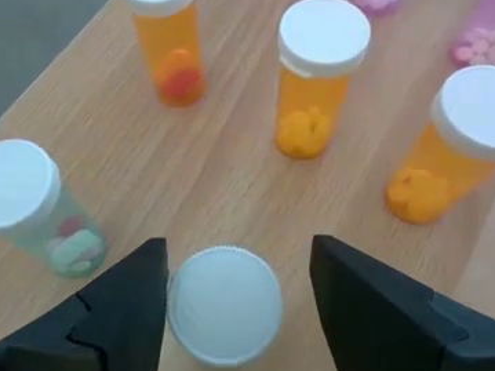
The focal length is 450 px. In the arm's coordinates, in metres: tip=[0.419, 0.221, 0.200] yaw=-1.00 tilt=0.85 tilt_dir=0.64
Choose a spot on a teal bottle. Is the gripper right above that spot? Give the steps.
Teal bottle: pixel (224, 308)
Where the gripper would land: (239, 257)
Offset right in the image ≈ -0.004 m
Offset up in the image ≈ -0.013 m
Image right, in the arm's axes = (cos(yaw), sin(yaw)) = (cos(-1.00), sin(-1.00)) = (0.540, -0.841)
Image up, in the arm's axes = (-sin(yaw), cos(yaw)) = (0.841, 0.540)
Move = offset right * image right + offset up * image up = -0.004 * (0.540, -0.841) + (-0.013) * (0.841, 0.540) = (-0.013, -0.004) m
Goal = tip + move = (0.419, 0.221) + (-0.013, -0.004) = (0.406, 0.217) m
Length of the move = sqrt((-0.013)^2 + (-0.004)^2) = 0.014 m
Lined up (within 0.02 m)? 0.014 < 0.02, so yes
